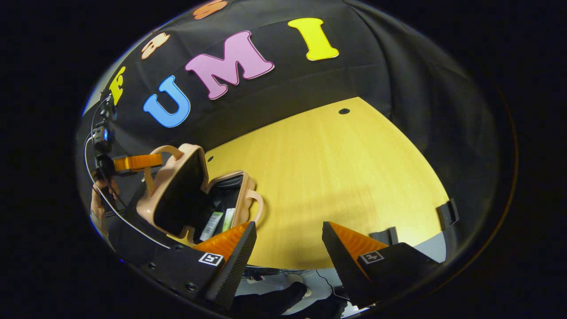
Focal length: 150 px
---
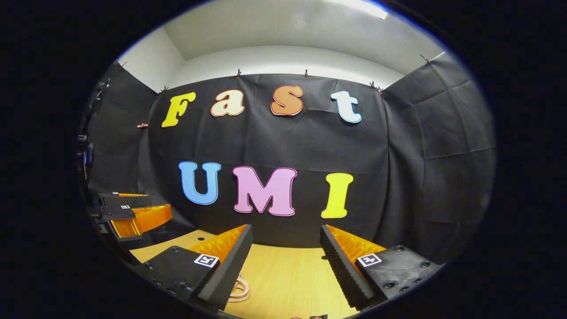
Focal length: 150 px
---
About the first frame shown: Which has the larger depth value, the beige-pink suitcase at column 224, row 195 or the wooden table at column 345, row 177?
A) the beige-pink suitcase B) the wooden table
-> A
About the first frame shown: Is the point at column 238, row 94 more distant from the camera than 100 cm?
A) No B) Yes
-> A
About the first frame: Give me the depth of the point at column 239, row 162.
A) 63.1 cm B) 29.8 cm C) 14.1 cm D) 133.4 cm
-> A
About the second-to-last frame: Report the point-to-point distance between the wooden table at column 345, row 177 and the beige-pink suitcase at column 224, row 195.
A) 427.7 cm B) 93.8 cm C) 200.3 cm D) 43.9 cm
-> D
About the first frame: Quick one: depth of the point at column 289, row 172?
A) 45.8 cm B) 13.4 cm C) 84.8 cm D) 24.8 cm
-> A
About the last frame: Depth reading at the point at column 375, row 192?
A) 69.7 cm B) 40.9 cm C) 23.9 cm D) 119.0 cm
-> A
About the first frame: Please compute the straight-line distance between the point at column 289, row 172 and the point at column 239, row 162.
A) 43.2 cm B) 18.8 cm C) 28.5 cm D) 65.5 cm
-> C
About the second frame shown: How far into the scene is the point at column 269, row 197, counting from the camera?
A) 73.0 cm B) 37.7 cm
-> A
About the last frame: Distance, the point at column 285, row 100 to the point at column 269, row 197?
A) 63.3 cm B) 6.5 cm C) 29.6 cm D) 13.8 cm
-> A
